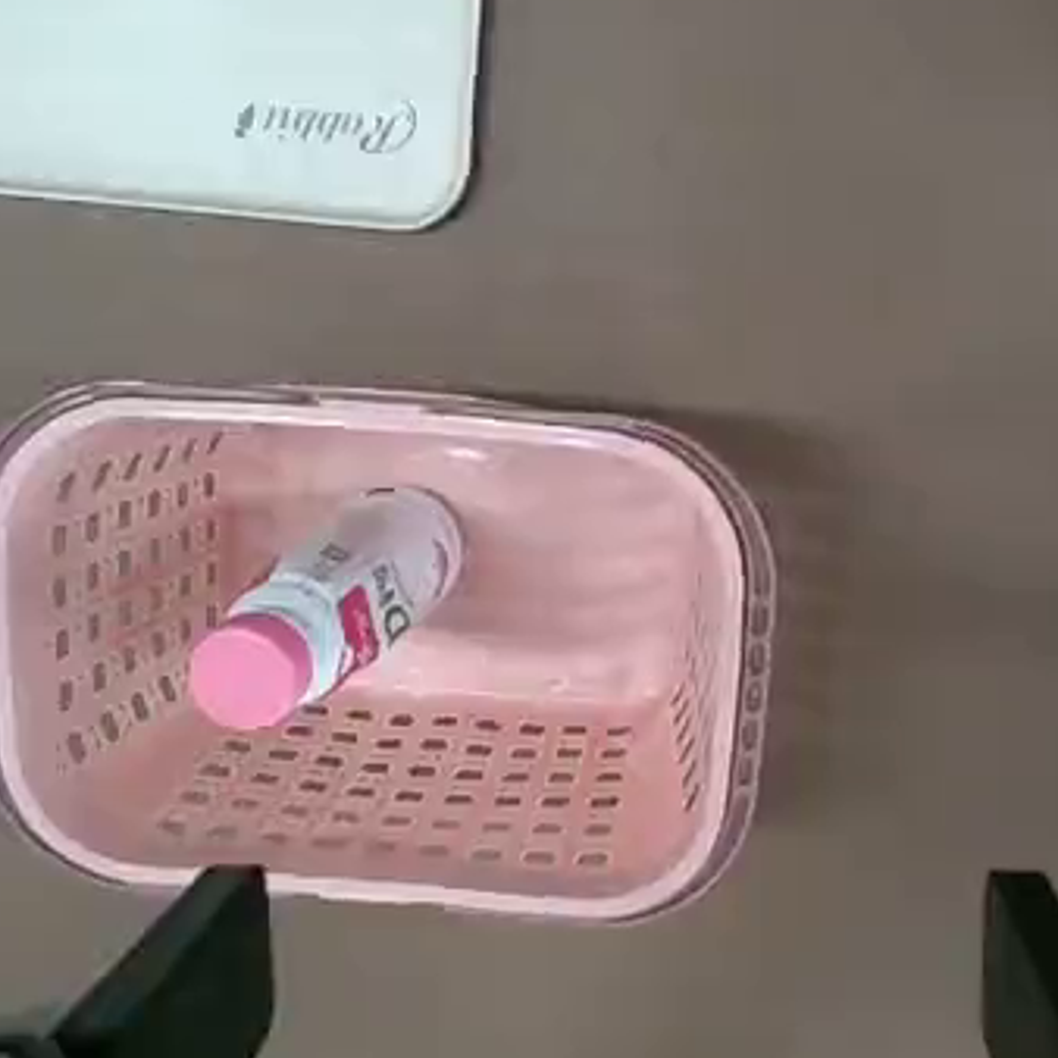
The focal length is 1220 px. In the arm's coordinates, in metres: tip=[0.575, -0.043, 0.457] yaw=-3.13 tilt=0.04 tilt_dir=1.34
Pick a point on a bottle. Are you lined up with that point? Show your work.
Bottle: at (336, 602)
Where the gripper would land: (698, 502)
Error right in the image: about -0.137 m
Error up in the image: about -0.039 m
Image right, in the arm's axes = (cos(yaw), sin(yaw)) = (cos(-3.13), sin(-3.13)) = (-1.000, -0.012)
Image up, in the arm's axes = (-sin(yaw), cos(yaw)) = (0.012, -1.000)
Move = error right * image right + error up * image up = -0.137 * (-1.000, -0.012) + (-0.039) * (0.012, -1.000) = (0.137, 0.041) m
New position = tip + move = (0.575, -0.043) + (0.137, 0.041) = (0.712, -0.002) m
Distance to move = sqrt(0.137^2 + 0.041^2) = 0.143 m
Lined up (within 0.02 m)? 0.143 >= 0.02, so no
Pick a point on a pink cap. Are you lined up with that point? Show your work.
Pink cap: at (251, 665)
Where the gripper would land: (698, 502)
Error right in the image: about -0.155 m
Error up in the image: about -0.051 m
Image right, in the arm's axes = (cos(yaw), sin(yaw)) = (cos(-3.13), sin(-3.13)) = (-1.000, -0.012)
Image up, in the arm's axes = (-sin(yaw), cos(yaw)) = (0.012, -1.000)
Move = error right * image right + error up * image up = -0.155 * (-1.000, -0.012) + (-0.051) * (0.012, -1.000) = (0.154, 0.053) m
New position = tip + move = (0.575, -0.043) + (0.154, 0.053) = (0.729, 0.010) m
Distance to move = sqrt(0.154^2 + 0.053^2) = 0.163 m
Lined up (within 0.02 m)? 0.163 >= 0.02, so no
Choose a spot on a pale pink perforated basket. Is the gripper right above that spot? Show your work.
Pale pink perforated basket: at (546, 755)
Where the gripper would land: (698, 502)
Error right in the image: about -0.079 m
Error up in the image: about -0.146 m
Image right, in the arm's axes = (cos(yaw), sin(yaw)) = (cos(-3.13), sin(-3.13)) = (-1.000, -0.012)
Image up, in the arm's axes = (-sin(yaw), cos(yaw)) = (0.012, -1.000)
Move = error right * image right + error up * image up = -0.079 * (-1.000, -0.012) + (-0.146) * (0.012, -1.000) = (0.077, 0.147) m
New position = tip + move = (0.575, -0.043) + (0.077, 0.147) = (0.652, 0.104) m
Distance to move = sqrt(0.077^2 + 0.147^2) = 0.166 m
Lined up (within 0.02 m)? 0.166 >= 0.02, so no
